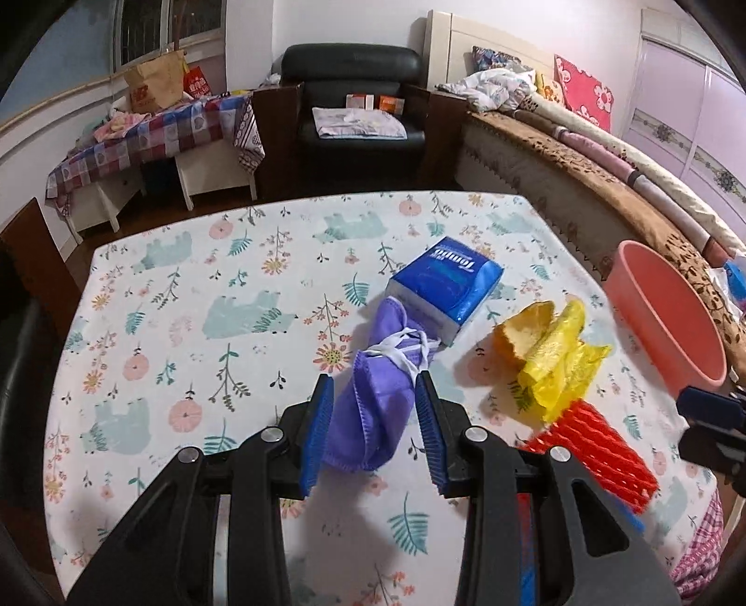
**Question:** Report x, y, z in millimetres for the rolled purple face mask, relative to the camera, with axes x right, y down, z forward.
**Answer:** 2, 39, 120

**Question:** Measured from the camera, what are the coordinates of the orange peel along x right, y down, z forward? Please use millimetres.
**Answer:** 88, 16, 152

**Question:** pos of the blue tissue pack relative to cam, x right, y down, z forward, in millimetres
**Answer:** 47, -17, 175

